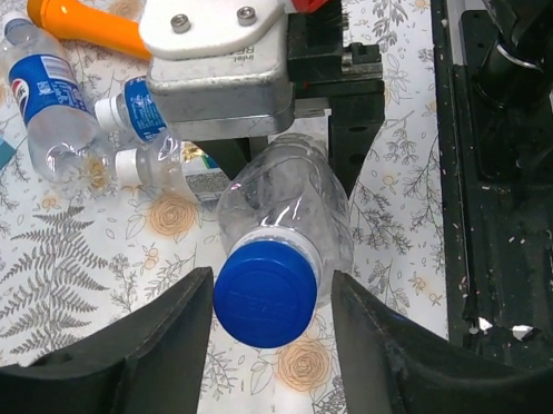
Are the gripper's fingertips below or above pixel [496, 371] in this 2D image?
In the 2D image, the gripper's fingertips are above pixel [496, 371].
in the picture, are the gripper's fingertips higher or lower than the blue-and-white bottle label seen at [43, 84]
The gripper's fingertips are lower in the picture.
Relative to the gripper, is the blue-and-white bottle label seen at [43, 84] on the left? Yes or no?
Yes.
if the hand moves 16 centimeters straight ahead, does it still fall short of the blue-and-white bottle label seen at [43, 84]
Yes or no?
Yes.
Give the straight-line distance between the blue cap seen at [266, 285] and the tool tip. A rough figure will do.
Around 3 centimeters, I'd say.
